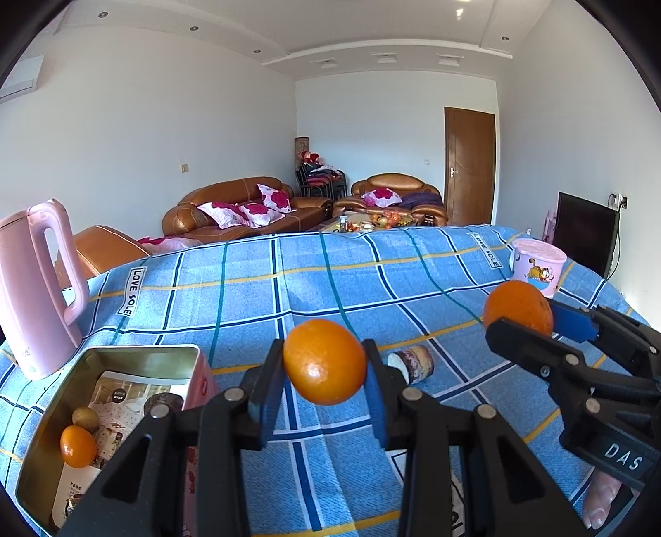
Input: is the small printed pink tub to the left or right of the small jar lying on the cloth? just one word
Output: right
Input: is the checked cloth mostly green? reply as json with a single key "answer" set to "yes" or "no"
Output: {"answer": "no"}
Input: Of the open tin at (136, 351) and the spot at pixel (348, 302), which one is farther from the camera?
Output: the spot at pixel (348, 302)
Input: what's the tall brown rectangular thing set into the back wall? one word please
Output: door
